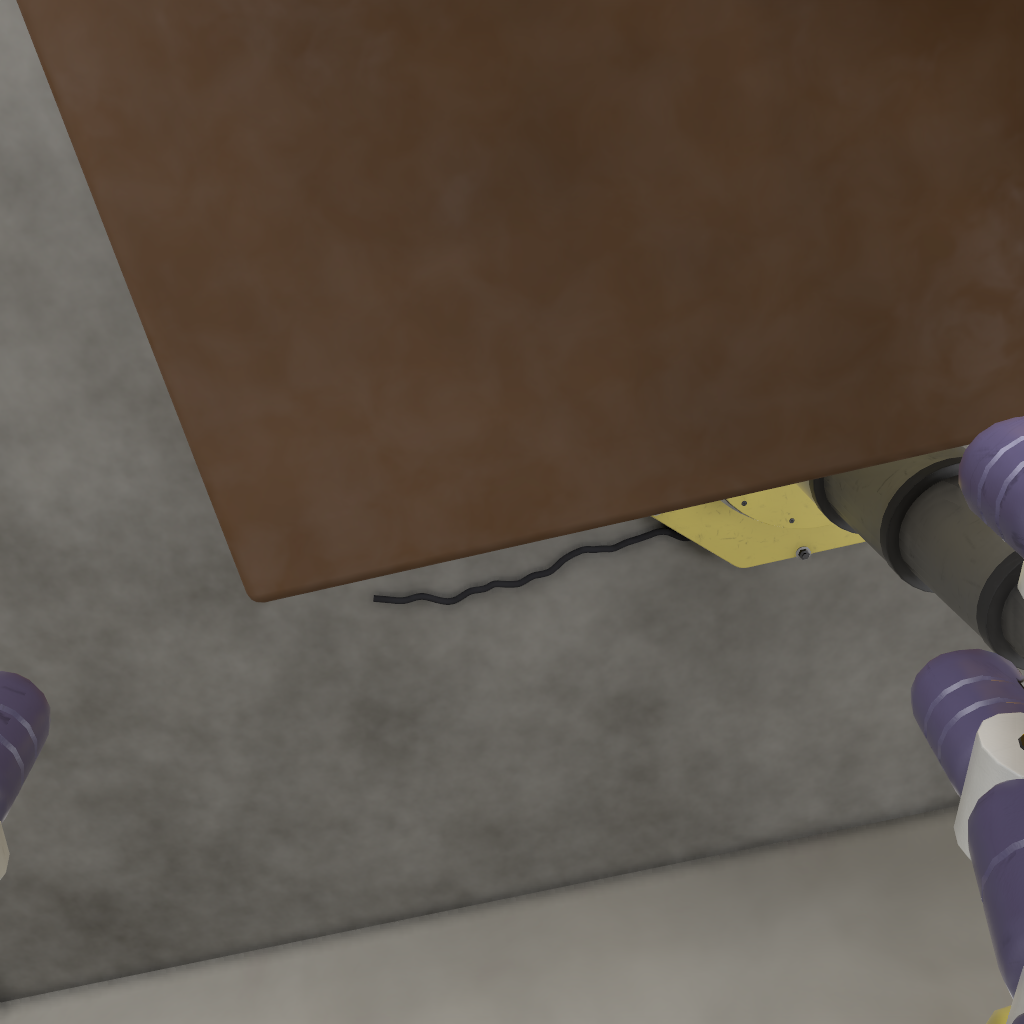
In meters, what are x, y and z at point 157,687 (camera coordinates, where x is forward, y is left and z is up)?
(1.603, 0.650, -0.322)

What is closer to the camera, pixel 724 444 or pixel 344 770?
pixel 724 444

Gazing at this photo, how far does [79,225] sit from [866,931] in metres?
1.765

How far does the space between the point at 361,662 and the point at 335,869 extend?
0.495 meters

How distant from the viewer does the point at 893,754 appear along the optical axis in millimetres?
1732

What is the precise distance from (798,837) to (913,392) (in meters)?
1.441

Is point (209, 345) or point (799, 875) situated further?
point (799, 875)

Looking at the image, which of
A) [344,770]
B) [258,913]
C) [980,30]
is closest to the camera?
[980,30]

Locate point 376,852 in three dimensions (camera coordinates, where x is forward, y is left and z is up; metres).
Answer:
(1.770, 0.274, -0.689)

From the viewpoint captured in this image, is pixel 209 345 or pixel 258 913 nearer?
pixel 209 345

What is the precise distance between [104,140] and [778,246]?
16.84 inches

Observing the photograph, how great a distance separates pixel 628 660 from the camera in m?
1.624

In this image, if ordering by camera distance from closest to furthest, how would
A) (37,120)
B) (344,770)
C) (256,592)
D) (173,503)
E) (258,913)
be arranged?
(256,592), (37,120), (173,503), (344,770), (258,913)

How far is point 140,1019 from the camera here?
5.770 feet

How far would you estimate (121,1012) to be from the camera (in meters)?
1.785

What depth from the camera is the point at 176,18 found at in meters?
0.510

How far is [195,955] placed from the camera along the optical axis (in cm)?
185.5

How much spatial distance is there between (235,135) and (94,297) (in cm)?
93.6

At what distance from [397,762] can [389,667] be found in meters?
0.214

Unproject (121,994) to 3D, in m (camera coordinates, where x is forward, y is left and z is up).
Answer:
(1.828, 0.816, -1.008)

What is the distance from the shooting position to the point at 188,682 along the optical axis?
160.2 cm

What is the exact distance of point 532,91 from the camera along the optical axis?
0.532 m

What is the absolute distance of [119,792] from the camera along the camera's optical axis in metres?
1.688
